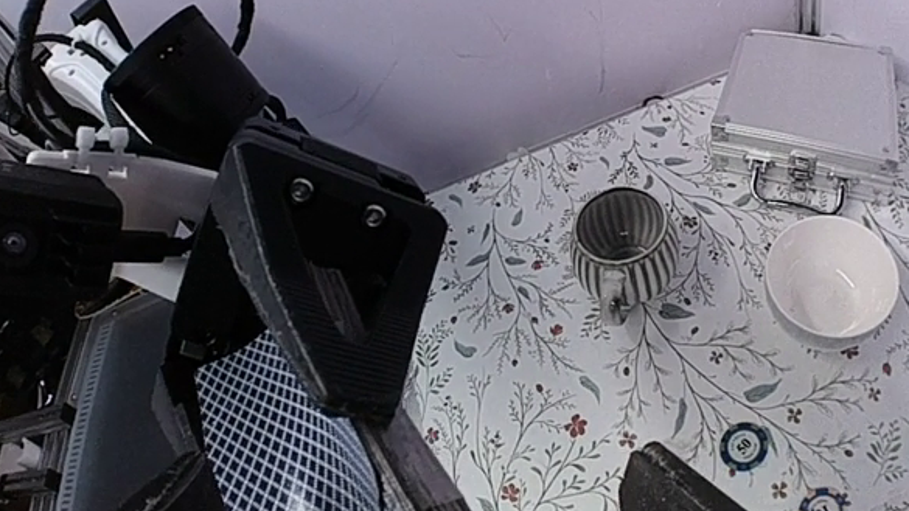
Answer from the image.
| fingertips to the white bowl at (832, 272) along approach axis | 23.5cm |
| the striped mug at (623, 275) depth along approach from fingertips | 28.1cm |
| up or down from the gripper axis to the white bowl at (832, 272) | down |
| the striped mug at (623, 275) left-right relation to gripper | right |
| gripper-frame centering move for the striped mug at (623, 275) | right by 17.0cm; down by 13.2cm |
